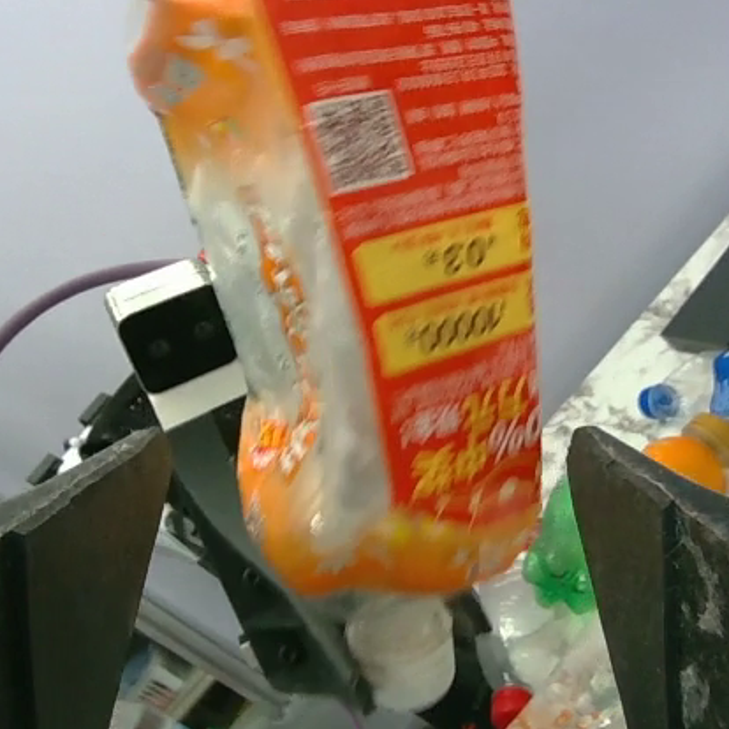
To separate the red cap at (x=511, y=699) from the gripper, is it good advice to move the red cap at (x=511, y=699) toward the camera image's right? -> Yes.
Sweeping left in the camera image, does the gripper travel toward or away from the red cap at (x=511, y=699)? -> Away from.
